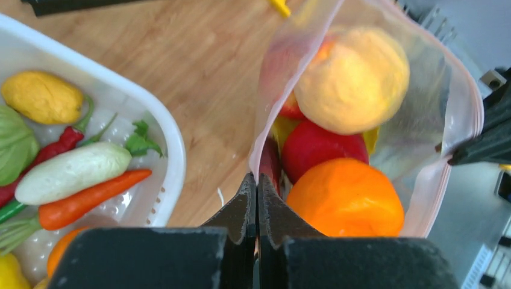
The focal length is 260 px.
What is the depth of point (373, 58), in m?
0.159
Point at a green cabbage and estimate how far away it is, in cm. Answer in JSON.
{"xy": [18, 141], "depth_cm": 29.7}
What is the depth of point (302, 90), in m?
0.176
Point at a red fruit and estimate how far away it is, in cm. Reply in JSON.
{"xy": [314, 146], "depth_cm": 19.5}
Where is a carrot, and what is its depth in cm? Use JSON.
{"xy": [59, 213], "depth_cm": 32.8}
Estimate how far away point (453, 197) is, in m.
0.594
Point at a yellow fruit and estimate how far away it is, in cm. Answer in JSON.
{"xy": [40, 94], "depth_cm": 31.0}
